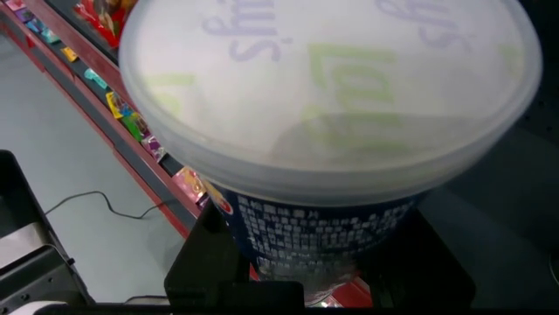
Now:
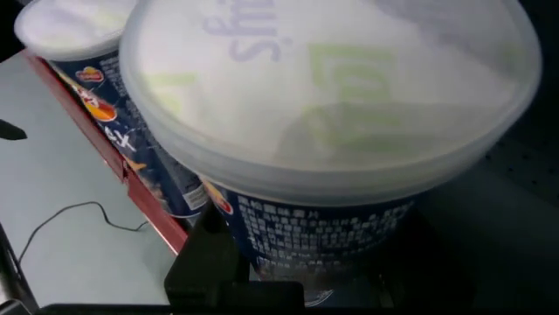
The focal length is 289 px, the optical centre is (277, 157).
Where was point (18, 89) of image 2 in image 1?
[22, 83]
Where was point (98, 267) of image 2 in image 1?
[102, 253]
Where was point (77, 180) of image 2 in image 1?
[81, 170]
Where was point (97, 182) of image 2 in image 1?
[101, 172]
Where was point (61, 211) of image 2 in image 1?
[65, 200]
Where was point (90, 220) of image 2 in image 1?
[94, 209]
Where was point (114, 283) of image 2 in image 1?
[118, 268]
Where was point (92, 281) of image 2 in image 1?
[96, 267]
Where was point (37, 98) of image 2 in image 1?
[40, 91]
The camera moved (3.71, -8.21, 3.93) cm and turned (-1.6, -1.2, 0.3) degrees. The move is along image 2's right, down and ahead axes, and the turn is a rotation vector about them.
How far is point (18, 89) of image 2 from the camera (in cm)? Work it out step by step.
Match in image 1: (22, 83)
Lens distortion: small
Without the rotation = (22, 83) rotated by (1.6, 1.2, -0.3) degrees = (30, 77)
Parallax in x = 30 − 18 = 12 px
Pixels from centre = 30 − 277 = -247 px
Depth = (focal length × move right − pixels from centre × move ahead) ÷ parallax = (289 × 3.71 − (-247) × 3.93) ÷ 12 = (1072.19 − (-970.71)) ÷ 12 = 2042.9 ÷ 12 = 170.2 cm
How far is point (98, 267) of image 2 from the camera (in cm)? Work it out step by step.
Match in image 1: (102, 253)
Lens distortion: small
Without the rotation = (102, 253) rotated by (1.6, 1.2, -0.3) degrees = (112, 244)
Parallax in y = 244 − 267 = -23 px
Pixels from centre = 244 − 157 = 87 px
Depth = (focal length × move down − pixels from centre × move ahead) ÷ parallax = (289 × (-8.21) − 87 × 3.93) ÷ (-23) = (-2372.69 − 341.91) ÷ (-23) = -2714.6 ÷ (-23) = 118.0 cm
